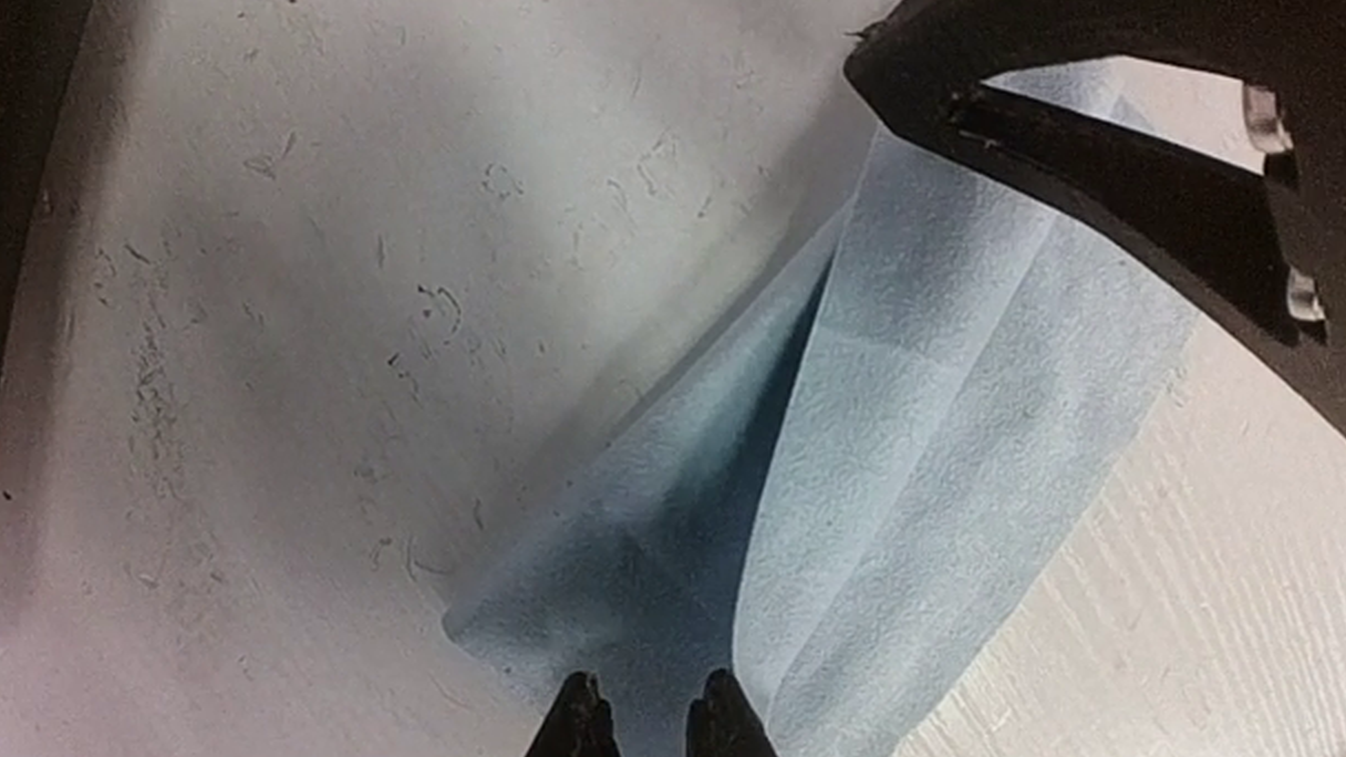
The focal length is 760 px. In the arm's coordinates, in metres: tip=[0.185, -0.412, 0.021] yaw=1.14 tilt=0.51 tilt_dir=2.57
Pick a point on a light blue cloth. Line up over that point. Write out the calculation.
Light blue cloth: at (853, 483)
Spot straight below the gripper: (647, 669)
Offset right in the picture ~ 0.030 m
Offset up in the picture ~ 0.029 m
Picture right, in the arm's axes = (cos(yaw), sin(yaw)) = (cos(1.14), sin(1.14)) = (0.418, 0.909)
Picture up, in the arm's axes = (-sin(yaw), cos(yaw)) = (-0.909, 0.418)
Move = offset right * picture right + offset up * picture up = 0.030 * (0.418, 0.909) + 0.029 * (-0.909, 0.418) = (-0.014, 0.039) m
New position = tip + move = (0.185, -0.412) + (-0.014, 0.039) = (0.171, -0.373) m
Distance to move = sqrt((-0.014)**2 + 0.039**2) = 0.041 m
Lined up before the move (within 0.02 m)? 0.041 >= 0.02, so no
